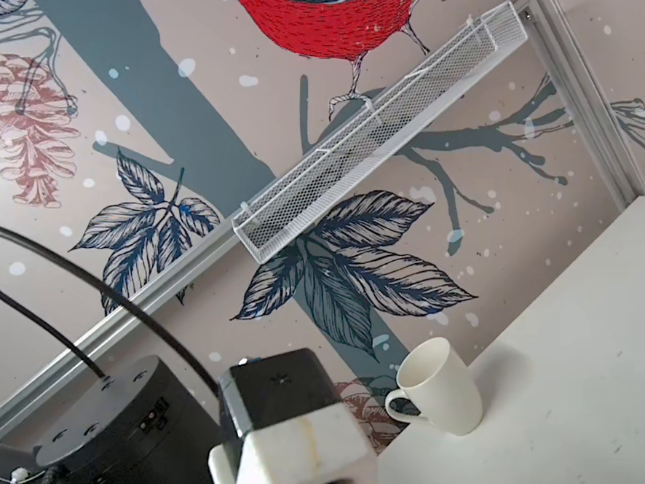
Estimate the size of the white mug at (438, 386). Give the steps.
Actual size ≈ 10.0 cm
Edge pixels: (429, 424), (449, 342)
Size in the image = √((449 − 429)² + (424 − 342)²) = 84 px
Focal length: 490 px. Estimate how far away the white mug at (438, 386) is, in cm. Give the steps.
Distance = focal length × actual size ÷ size in the image = 490 × 10.0 ÷ 84 = 58.3 cm
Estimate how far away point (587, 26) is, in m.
0.719
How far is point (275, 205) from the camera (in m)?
0.633
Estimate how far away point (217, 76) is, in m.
0.640
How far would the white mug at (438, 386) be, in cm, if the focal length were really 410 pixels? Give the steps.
Distance = focal length × actual size ÷ size in the image = 410 × 10.0 ÷ 84 = 48.8 cm
